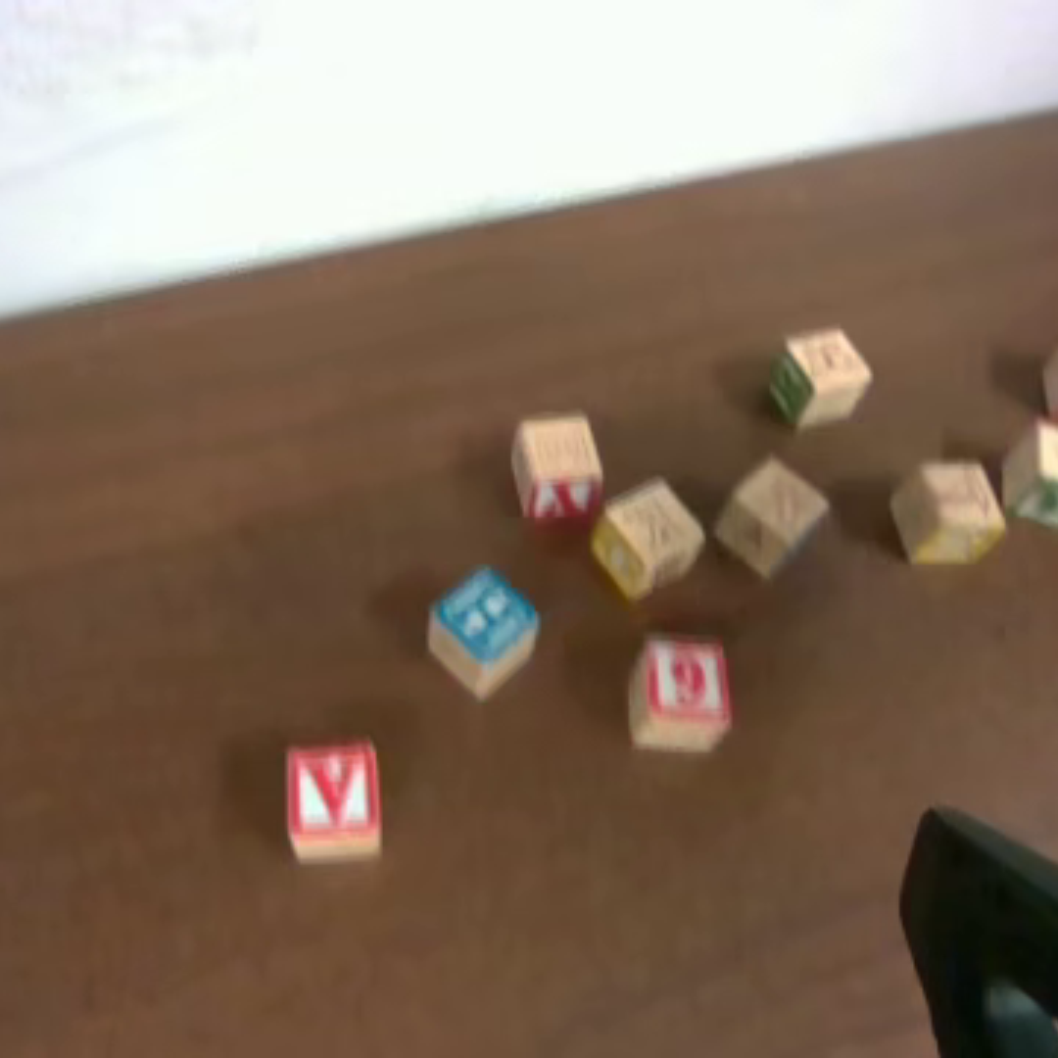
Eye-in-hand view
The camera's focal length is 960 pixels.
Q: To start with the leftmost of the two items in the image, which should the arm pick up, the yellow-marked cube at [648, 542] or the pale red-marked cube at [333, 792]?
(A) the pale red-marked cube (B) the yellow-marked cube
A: A
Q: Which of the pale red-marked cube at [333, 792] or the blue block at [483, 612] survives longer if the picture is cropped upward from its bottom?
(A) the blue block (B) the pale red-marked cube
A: A
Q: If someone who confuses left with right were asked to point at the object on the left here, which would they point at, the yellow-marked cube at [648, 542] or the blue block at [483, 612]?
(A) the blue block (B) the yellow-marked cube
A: B
